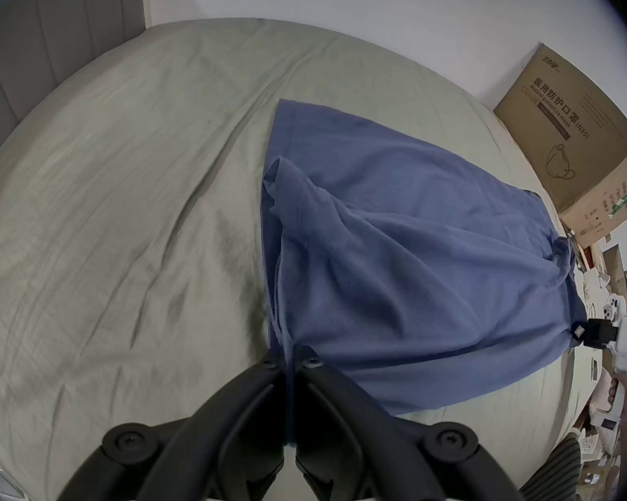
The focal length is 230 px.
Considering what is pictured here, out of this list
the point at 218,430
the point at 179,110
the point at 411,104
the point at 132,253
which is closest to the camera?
the point at 218,430

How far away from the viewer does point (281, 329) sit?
12.8 cm

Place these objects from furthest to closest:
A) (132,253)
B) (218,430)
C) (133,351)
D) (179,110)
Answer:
(179,110) → (132,253) → (133,351) → (218,430)

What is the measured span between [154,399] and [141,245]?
10.3 centimetres

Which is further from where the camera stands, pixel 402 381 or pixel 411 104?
pixel 411 104

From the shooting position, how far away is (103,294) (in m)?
0.108

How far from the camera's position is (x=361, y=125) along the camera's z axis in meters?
0.246

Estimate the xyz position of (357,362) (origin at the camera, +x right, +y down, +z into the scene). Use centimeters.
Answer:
(3.1, 7.4, 14.0)

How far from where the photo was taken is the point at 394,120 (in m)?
0.281

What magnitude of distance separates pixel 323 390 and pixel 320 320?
0.068m

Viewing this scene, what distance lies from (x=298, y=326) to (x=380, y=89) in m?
0.408

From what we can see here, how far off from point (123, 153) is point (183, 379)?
0.681 feet

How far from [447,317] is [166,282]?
20.6 centimetres

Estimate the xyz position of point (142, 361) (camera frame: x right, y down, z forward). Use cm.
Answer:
(-10.2, 6.8, 10.1)

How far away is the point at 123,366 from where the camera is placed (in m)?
0.095

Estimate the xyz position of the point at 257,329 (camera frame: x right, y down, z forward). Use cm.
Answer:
(-3.3, 4.8, 12.9)

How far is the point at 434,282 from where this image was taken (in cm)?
16.3

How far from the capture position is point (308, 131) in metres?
0.214

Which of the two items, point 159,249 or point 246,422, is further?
point 159,249

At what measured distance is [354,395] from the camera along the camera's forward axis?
67mm

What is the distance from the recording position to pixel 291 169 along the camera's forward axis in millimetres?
169

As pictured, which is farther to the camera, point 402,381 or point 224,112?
point 224,112

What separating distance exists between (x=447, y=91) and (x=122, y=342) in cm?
87.1
